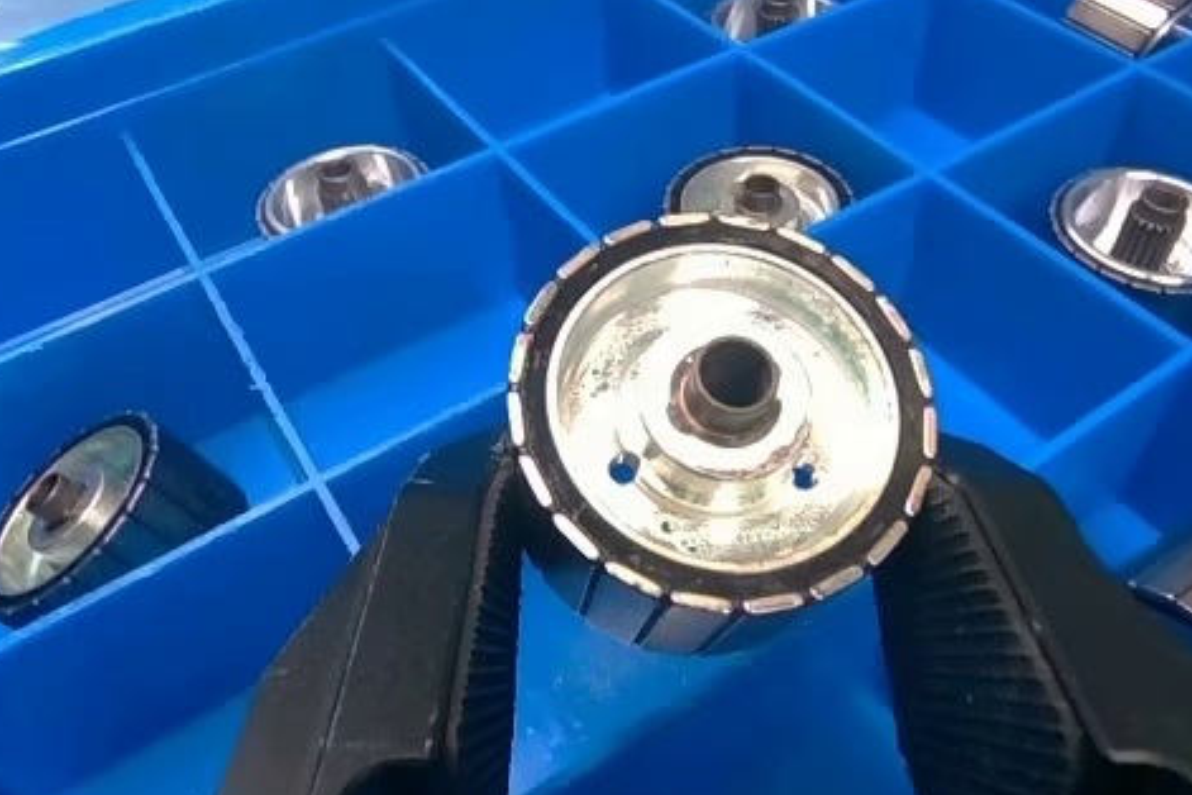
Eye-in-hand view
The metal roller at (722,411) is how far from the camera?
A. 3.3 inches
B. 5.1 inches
A. 3.3 inches
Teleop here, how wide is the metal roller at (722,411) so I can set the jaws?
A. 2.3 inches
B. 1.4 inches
B. 1.4 inches
